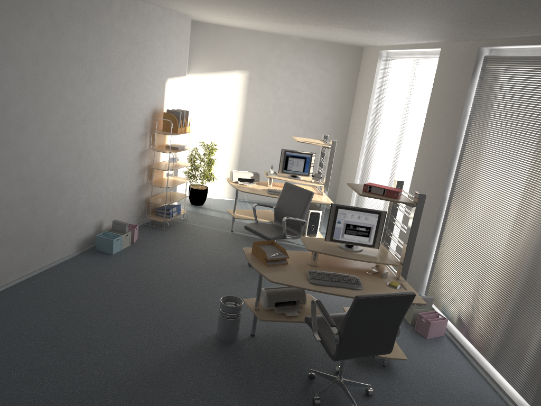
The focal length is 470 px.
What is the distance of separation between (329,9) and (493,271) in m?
2.85

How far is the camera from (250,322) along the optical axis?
4.65 m

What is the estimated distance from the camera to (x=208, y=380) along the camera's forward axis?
3.72 m

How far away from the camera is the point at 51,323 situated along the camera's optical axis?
164 inches

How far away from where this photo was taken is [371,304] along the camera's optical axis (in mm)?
3205

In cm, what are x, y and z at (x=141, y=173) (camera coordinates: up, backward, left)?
(41, -657, 181)

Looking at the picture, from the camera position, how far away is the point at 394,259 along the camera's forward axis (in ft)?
14.3

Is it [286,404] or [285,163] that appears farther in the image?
[285,163]

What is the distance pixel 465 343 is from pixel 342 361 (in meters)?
1.73

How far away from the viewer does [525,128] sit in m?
4.18

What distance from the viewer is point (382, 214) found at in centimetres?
434

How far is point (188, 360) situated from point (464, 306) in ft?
9.33

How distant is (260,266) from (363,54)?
5449 millimetres

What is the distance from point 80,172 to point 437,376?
4.29 meters

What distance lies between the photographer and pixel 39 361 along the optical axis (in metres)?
3.66

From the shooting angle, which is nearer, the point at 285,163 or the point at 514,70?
the point at 514,70

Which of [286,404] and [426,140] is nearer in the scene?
[286,404]

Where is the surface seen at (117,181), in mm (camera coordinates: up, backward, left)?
(284, -6064, 1986)

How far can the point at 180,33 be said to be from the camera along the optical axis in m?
6.78

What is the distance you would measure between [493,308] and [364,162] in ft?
13.0

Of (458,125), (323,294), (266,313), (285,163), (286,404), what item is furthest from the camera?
(285,163)

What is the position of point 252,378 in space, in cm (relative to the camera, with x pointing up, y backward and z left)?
(-143, -382, 14)

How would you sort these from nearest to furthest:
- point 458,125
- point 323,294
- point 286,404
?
point 286,404
point 458,125
point 323,294
